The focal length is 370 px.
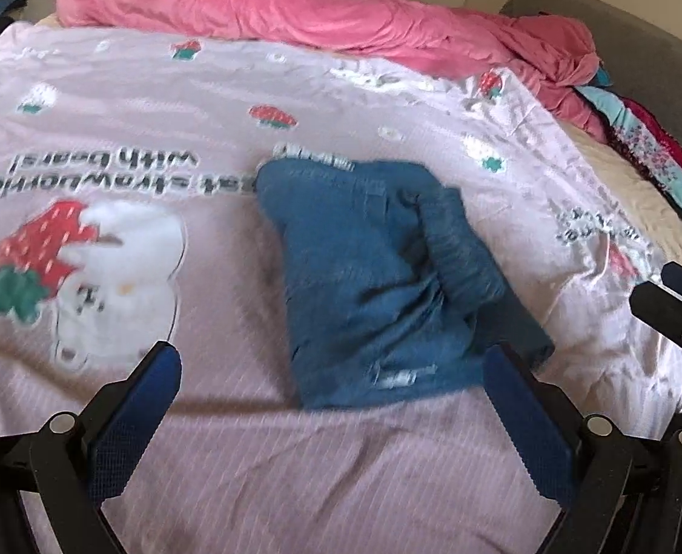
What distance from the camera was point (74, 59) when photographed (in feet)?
1.29

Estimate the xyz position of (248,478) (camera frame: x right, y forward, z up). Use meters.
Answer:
(-0.043, 0.154, -0.096)

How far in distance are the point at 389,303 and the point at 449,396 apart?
0.08 meters

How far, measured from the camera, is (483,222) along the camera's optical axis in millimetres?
369

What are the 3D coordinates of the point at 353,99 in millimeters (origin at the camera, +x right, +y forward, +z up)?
(20, 507, 261)

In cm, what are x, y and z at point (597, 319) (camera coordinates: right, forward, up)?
(24.9, 29.9, -4.7)

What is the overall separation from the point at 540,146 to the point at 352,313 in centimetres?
58.4

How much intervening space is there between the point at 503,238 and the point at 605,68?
5.282 feet

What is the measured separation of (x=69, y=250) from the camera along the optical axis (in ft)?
0.67

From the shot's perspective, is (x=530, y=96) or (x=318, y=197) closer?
(x=318, y=197)

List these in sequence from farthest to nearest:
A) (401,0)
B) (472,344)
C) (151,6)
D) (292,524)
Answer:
(401,0) → (151,6) → (472,344) → (292,524)

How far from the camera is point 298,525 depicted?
5.74 inches

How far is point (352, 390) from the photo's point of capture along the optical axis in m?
0.16

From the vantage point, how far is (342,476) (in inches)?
6.61

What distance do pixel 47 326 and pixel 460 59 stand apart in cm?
96.5

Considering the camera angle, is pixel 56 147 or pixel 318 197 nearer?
pixel 318 197

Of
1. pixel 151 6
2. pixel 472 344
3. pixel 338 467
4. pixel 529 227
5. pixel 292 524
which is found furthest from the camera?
pixel 151 6

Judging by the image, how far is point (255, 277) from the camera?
240mm

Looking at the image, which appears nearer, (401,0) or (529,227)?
(529,227)

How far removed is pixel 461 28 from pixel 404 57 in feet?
0.99

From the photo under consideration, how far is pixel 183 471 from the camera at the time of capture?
0.15m

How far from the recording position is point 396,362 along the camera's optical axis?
163mm

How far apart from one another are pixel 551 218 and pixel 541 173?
0.11m
